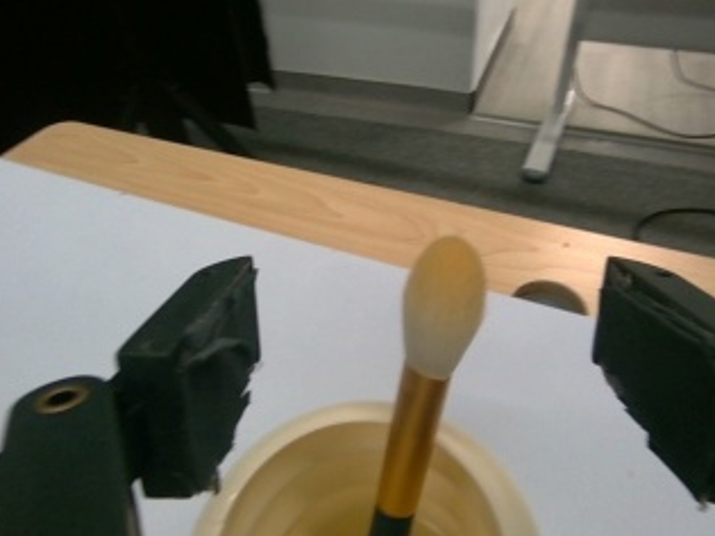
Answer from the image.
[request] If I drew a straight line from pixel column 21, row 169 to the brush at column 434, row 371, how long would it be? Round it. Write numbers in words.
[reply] Forty-eight centimetres.
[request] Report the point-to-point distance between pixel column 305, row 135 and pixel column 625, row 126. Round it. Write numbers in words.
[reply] One hundred one centimetres.
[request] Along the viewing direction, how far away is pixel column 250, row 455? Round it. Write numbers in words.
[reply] Fifteen centimetres.
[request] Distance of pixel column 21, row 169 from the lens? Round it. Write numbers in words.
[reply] Forty-six centimetres.
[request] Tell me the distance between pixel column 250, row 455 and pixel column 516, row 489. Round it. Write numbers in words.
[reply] Eight centimetres.
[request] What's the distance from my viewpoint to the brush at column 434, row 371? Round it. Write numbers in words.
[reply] Twelve centimetres.
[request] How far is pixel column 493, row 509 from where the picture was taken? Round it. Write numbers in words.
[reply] Fourteen centimetres.
